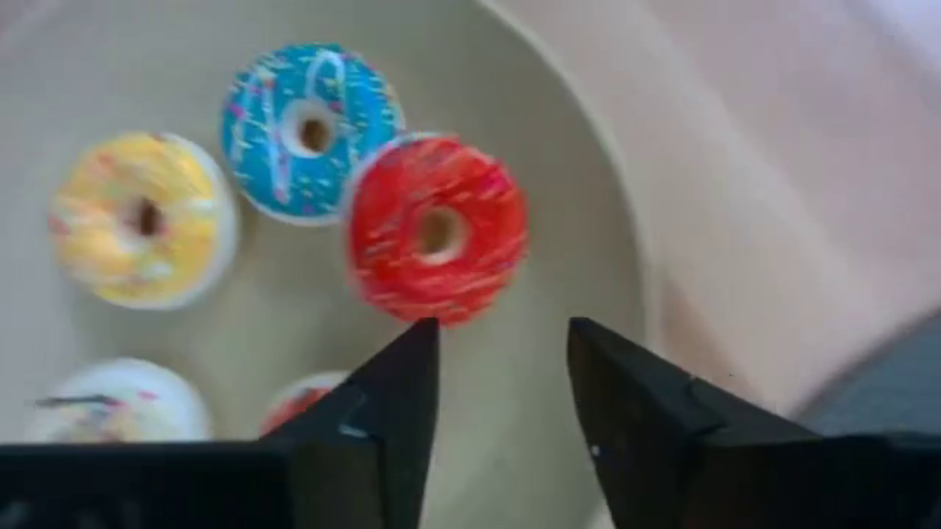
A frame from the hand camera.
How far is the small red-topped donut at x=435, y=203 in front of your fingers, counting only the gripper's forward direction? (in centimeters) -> 2.1 centimeters
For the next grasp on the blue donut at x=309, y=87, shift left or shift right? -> left
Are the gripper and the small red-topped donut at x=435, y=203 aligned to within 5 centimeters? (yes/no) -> yes
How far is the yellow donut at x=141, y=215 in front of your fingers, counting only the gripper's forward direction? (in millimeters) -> 28 millimeters
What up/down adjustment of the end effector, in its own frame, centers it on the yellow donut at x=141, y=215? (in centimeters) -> 2.3 centimeters up
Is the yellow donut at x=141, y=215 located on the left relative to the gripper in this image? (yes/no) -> yes
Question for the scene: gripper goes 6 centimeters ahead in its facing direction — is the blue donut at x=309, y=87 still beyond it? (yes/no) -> no
